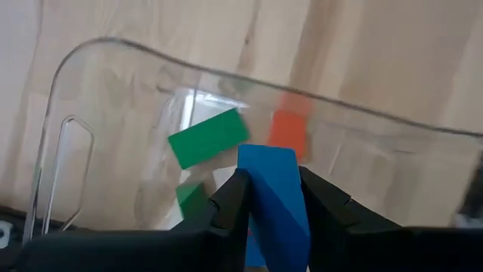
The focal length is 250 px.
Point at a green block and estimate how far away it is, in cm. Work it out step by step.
Location: (219, 133)
Endpoints: (174, 154), (244, 123)
Apparent size = √((244 - 174)² + (154 - 123)²) = 77 px
True size ≈ 6.6 cm
Depth = focal length · true size / apparent size = 250 · 6.6 / 77 = 21.4 cm
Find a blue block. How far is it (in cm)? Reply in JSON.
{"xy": [279, 224], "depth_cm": 8.3}
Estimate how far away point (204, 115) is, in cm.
23.0
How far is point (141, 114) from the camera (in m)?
0.231
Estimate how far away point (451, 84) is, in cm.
22.2
